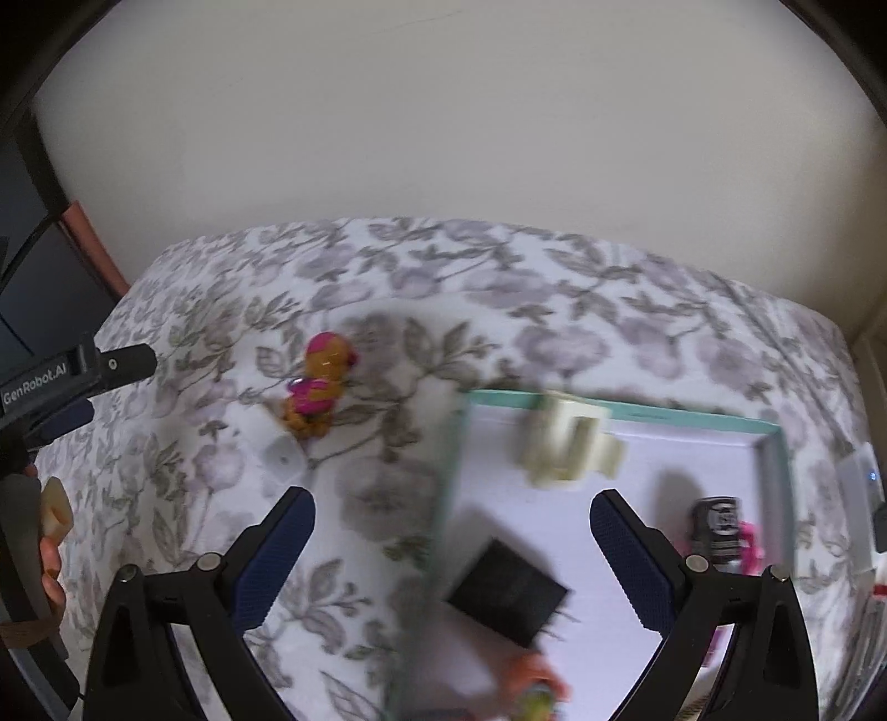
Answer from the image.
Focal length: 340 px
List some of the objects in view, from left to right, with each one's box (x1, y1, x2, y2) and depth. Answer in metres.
1. white plastic device: [229, 403, 308, 484]; 0.194 m
2. orange toy figurine: [283, 332, 358, 439]; 0.225 m
3. black square object: [447, 539, 568, 648]; 0.141 m
4. cream plastic part: [523, 392, 624, 487]; 0.179 m
5. small black canister: [691, 497, 741, 572]; 0.121 m

